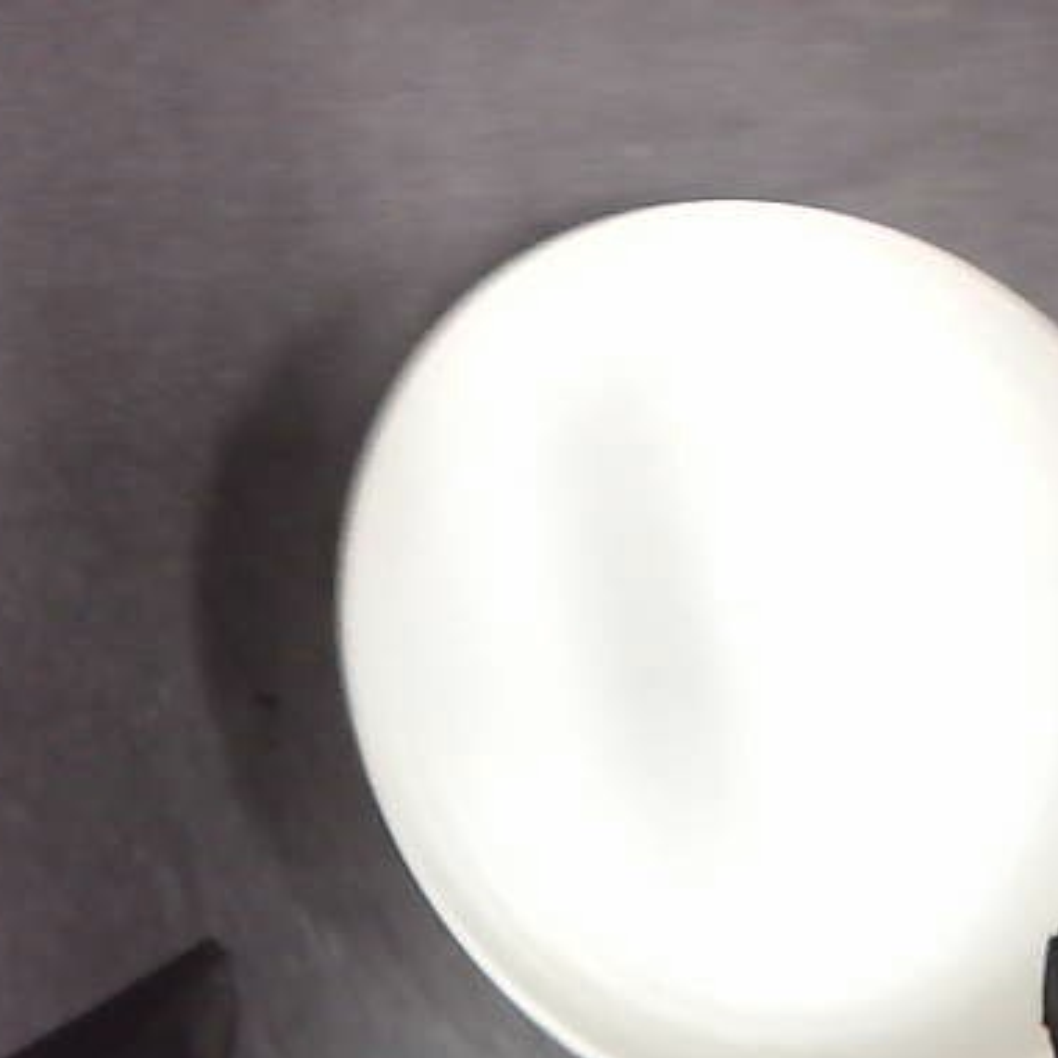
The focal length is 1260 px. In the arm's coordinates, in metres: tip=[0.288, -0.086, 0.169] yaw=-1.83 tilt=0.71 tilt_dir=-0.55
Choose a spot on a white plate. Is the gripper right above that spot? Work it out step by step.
White plate: at (787, 653)
Going straight down, the gripper lands at: (480, 1033)
Error right in the picture ~ 0.066 m
Error up in the picture ~ 0.084 m
Picture right, in the arm's axes = (cos(yaw), sin(yaw)) = (cos(-1.83), sin(-1.83)) = (-0.256, -0.967)
Picture up, in the arm's axes = (-sin(yaw), cos(yaw)) = (0.967, -0.256)
Move = error right * picture right + error up * picture up = 0.066 * (-0.256, -0.967) + 0.084 * (0.967, -0.256) = (0.064, -0.085) m
Goal = tip + move = (0.288, -0.086) + (0.064, -0.085) = (0.352, -0.171) m
Length of the move = sqrt(0.064**2 + (-0.085)**2) = 0.106 m
Lined up (within 0.02 m)? 0.106 >= 0.02, so no
